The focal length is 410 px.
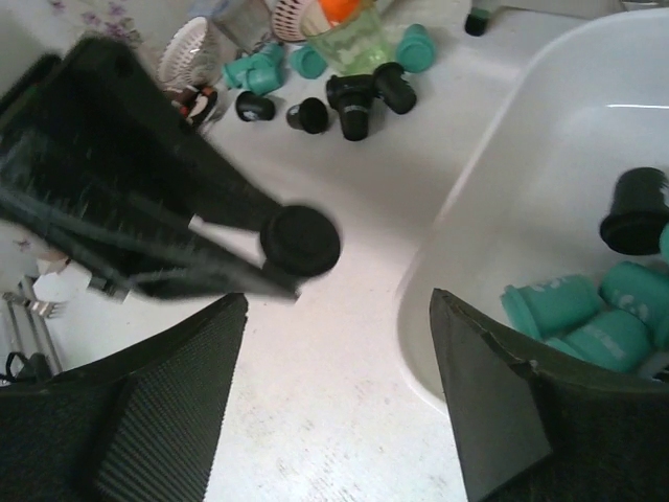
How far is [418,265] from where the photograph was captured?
0.746 feet

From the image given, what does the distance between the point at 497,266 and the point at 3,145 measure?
258mm

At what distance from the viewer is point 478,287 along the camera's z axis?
269mm

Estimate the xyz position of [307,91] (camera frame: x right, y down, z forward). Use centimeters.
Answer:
(-3.5, -18.9, 47.8)

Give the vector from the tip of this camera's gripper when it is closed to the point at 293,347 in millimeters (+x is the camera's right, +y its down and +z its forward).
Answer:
(-30, 58, 181)

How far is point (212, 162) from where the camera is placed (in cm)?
18.3

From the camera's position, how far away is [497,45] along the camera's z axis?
35.5 cm

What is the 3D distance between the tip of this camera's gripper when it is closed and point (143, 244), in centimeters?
7.5

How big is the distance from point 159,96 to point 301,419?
231 millimetres

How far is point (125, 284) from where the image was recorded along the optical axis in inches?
7.55

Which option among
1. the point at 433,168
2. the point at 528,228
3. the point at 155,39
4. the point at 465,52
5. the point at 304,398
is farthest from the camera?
the point at 155,39

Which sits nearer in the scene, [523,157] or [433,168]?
[523,157]

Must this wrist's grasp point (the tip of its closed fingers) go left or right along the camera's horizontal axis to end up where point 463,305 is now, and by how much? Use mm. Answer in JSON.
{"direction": "right", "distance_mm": 44}

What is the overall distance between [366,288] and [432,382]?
11.9 cm

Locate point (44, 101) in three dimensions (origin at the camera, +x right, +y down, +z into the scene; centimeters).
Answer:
(-10.6, -5.5, 14.7)

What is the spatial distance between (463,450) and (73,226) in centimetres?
15.3

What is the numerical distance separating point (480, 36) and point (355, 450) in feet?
1.183

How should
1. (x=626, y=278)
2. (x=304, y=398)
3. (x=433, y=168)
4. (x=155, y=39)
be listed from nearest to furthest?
(x=626, y=278) < (x=304, y=398) < (x=433, y=168) < (x=155, y=39)

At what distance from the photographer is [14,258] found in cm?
65.4

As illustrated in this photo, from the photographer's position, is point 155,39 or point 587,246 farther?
point 155,39

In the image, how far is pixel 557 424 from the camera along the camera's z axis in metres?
0.062

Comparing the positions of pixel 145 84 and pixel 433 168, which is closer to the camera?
pixel 145 84

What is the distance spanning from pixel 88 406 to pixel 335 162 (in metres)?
0.358

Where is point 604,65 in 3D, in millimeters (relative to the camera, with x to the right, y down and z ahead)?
(165, -116, 251)

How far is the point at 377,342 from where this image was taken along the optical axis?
293mm

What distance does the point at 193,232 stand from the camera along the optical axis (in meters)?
0.172

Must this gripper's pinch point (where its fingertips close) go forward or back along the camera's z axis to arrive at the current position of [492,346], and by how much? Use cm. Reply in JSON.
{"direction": "back", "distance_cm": 5.8}
